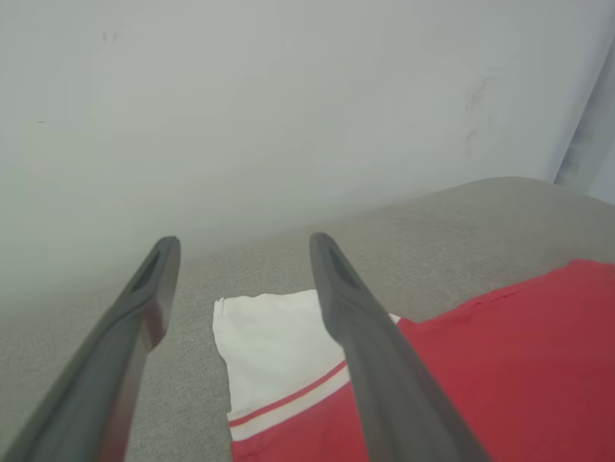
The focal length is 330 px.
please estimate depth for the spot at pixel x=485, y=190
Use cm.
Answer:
The depth is 58.4 cm.
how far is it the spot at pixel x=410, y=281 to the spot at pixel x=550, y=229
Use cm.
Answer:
That's roughly 24.4 cm.
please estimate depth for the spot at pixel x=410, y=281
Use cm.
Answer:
Roughly 36.4 cm.
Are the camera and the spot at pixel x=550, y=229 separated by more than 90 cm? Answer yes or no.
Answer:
No
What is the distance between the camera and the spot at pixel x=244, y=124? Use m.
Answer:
Maybe 0.510 m.
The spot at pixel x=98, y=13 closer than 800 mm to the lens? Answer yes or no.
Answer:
Yes
